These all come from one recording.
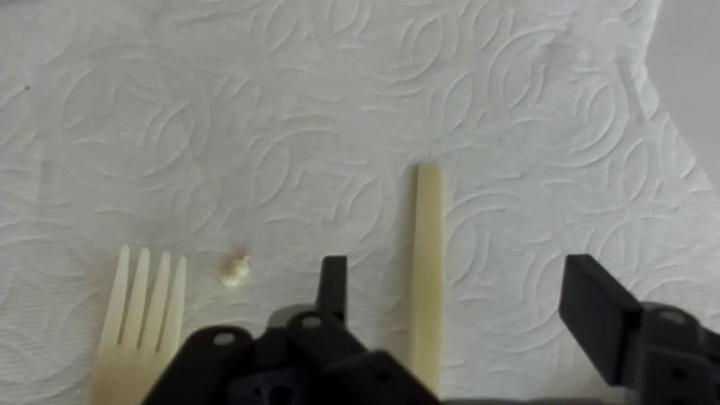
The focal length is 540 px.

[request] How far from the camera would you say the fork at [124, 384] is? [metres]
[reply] 0.172
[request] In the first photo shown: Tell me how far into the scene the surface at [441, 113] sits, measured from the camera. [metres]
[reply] 0.206
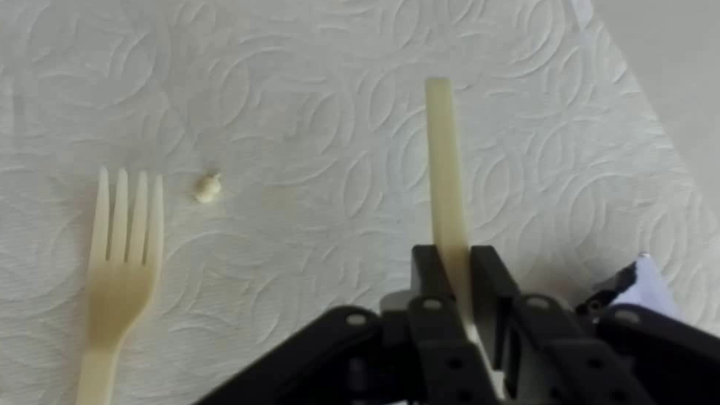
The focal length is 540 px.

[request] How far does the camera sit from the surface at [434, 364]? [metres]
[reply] 0.097
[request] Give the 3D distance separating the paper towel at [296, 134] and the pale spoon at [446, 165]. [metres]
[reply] 0.063
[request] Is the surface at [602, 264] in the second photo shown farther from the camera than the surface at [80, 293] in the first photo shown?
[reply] yep
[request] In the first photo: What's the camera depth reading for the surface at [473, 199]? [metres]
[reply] 0.199
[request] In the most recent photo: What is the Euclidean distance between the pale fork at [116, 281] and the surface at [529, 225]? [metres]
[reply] 0.158
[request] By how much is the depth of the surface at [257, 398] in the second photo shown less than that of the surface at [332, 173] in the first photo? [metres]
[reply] 0.101
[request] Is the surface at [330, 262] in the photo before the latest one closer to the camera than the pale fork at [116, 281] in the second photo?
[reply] yep
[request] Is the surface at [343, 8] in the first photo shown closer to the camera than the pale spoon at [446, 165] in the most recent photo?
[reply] nope
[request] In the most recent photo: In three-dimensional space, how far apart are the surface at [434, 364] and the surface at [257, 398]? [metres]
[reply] 0.032
